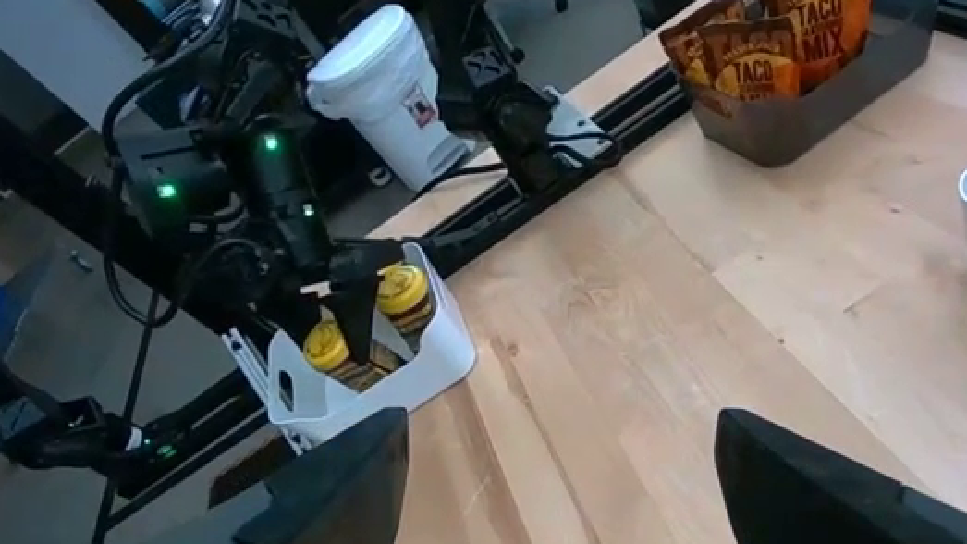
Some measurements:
If only the right half of the picture were kept, would the yellow-lidded spice jar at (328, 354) be cropped out? -> Yes
Sweeping sideways from the photo's centre, which direction gets you to the edge without ever passing the yellow-lidded spice jar, left or right? -> Right
In the camera's view, which way, right or left, should the yellow lid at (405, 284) be pushed to move it toward the gripper? -> Right
On which side of the yellow lid, right or left as the camera sees it, should a brace go so it doesn't tip when the gripper pushes it sideways? -> Left
